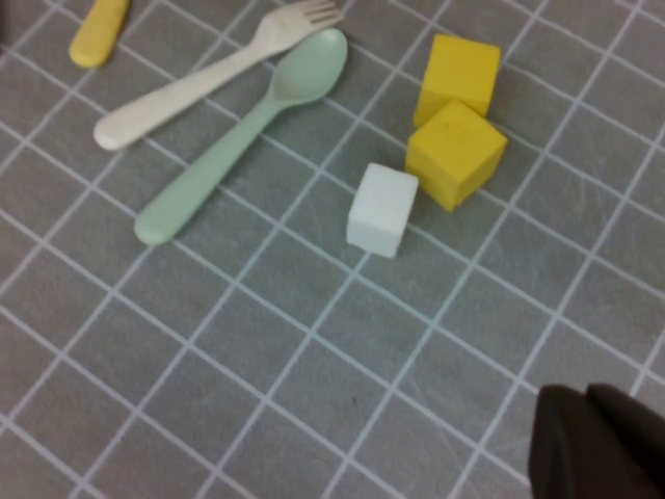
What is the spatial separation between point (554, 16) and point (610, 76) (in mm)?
50

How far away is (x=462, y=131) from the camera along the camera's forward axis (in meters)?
0.317

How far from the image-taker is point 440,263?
33.4 cm

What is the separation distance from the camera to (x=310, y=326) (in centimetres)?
32.3

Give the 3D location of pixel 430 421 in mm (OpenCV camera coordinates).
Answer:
(49, 77, 309)

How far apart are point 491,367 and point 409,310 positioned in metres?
0.050

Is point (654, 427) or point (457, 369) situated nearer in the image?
point (654, 427)

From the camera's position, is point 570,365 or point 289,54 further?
point 289,54

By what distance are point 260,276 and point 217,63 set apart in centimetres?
12.9

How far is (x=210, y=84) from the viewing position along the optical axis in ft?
1.183

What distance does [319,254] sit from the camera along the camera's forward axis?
0.335m

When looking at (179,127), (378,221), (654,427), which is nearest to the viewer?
(654,427)

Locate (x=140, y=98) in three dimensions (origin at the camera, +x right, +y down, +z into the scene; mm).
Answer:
(-108, -95, 363)

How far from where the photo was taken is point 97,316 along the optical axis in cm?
32.4

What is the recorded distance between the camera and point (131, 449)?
30.4 cm

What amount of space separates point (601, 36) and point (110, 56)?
0.290 metres

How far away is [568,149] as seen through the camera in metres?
0.355

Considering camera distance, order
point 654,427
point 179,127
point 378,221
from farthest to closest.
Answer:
point 179,127 → point 378,221 → point 654,427

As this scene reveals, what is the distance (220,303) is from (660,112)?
270 millimetres

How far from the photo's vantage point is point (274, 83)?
35.9 cm

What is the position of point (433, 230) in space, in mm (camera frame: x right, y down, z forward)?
(56, -18, 340)

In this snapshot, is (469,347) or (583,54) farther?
(583,54)

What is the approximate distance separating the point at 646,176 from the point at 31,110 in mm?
346
